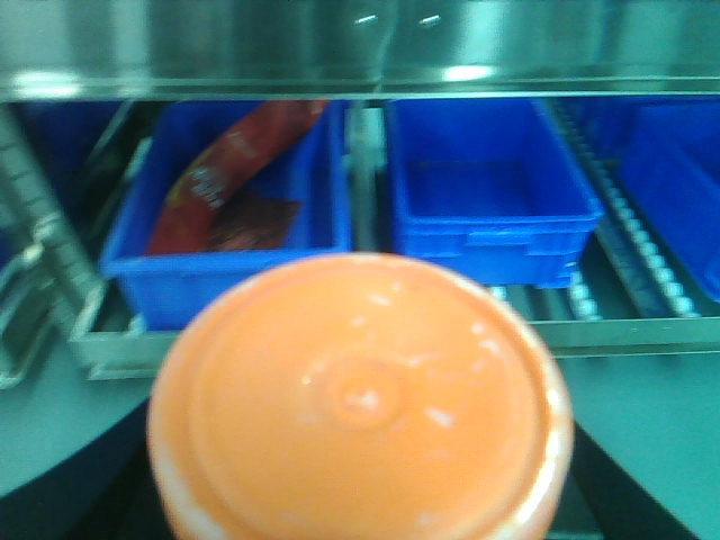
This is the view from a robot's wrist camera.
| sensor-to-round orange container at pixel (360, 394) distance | 8.8 cm |
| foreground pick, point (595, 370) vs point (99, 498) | Point (99, 498) |
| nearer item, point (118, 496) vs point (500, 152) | Point (118, 496) |
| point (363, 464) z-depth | 8.0 cm |
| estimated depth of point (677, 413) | 95.4 cm |
